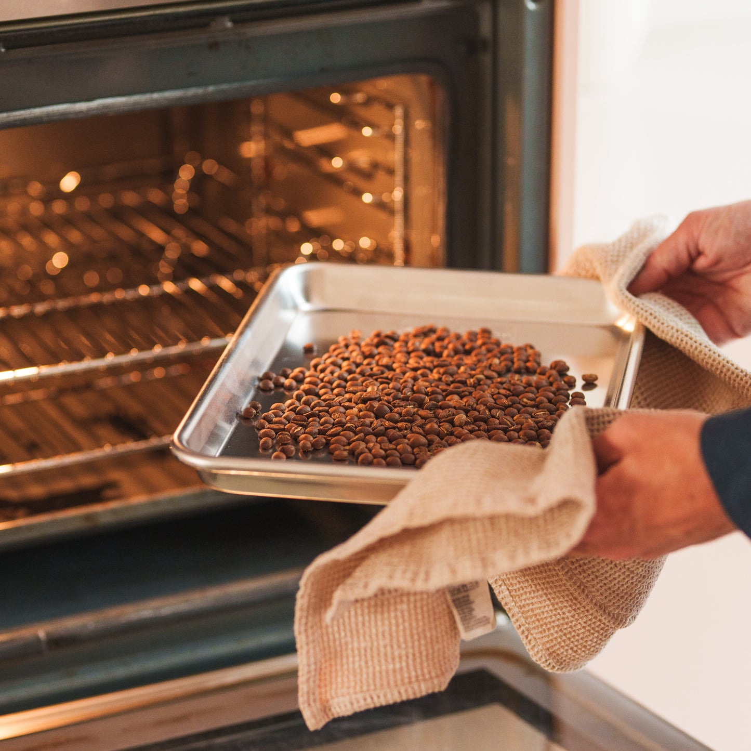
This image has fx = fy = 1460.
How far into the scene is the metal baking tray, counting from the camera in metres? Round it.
1.10 m
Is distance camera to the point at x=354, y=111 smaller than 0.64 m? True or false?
False
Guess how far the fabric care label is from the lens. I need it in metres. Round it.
0.87 m
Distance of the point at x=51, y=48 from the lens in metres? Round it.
1.02 m
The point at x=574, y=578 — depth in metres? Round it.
0.91 m
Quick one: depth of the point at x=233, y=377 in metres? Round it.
0.96 m
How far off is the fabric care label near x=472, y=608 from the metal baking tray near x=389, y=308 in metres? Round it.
0.30 m
